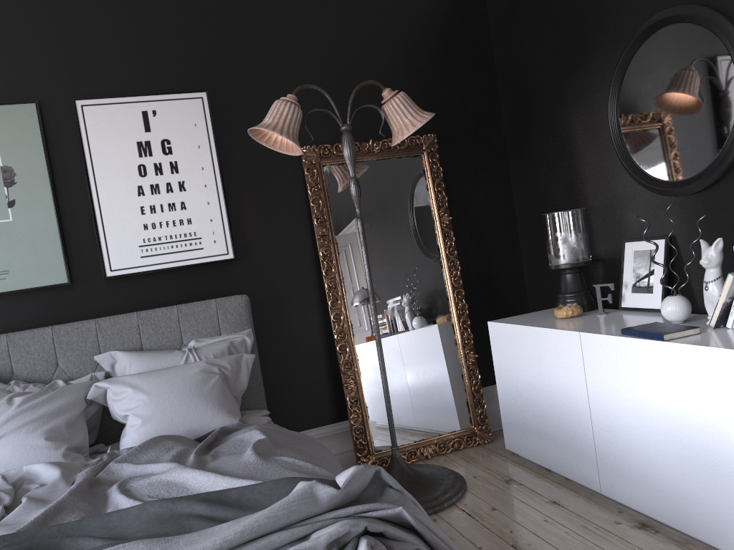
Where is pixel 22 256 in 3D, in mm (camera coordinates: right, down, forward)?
(-1976, -182, 3647)

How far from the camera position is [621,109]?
3529mm

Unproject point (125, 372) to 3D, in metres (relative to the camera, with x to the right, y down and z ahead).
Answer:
(-1.37, 0.48, 3.60)

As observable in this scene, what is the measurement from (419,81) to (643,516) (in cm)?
308

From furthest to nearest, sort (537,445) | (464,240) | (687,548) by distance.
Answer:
1. (464,240)
2. (537,445)
3. (687,548)

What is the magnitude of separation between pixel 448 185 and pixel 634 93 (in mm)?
1460

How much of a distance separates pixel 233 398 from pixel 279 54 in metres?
2.26

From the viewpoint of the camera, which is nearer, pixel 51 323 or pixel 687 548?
pixel 687 548

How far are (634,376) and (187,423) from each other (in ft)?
7.08

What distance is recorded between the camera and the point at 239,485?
2239 mm

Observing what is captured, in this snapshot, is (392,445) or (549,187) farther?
(549,187)

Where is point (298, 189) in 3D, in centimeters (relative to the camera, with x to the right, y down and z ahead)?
(-45, -65, 421)

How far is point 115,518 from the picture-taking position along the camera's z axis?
203cm

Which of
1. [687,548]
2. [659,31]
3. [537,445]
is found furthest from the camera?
[537,445]

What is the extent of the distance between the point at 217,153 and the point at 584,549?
300 centimetres

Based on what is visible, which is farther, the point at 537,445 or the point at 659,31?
the point at 537,445

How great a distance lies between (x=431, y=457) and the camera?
169 inches

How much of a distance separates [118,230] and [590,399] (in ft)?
9.31

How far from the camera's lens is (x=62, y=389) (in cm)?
330

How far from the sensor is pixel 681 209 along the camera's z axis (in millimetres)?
3292

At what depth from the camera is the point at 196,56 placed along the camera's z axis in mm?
3998

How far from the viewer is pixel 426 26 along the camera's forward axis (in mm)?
4503

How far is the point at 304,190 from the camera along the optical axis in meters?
4.22
